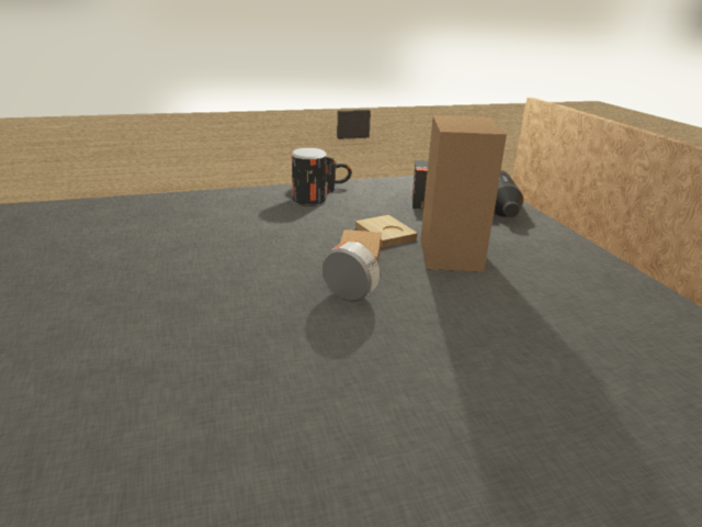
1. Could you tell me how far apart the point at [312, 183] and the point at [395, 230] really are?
22.1 cm.
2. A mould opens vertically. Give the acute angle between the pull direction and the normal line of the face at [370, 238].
0°.
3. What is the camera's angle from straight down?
63°.
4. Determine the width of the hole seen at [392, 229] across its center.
3.9 cm.
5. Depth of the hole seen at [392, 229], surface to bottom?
0.4 cm.
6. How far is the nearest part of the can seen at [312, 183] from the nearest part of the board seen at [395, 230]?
13.7 cm.
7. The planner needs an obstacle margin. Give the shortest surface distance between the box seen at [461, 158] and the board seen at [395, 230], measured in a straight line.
0.7 cm.
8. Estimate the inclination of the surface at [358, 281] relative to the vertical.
0°.
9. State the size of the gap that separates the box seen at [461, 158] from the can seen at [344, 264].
13.1 cm.
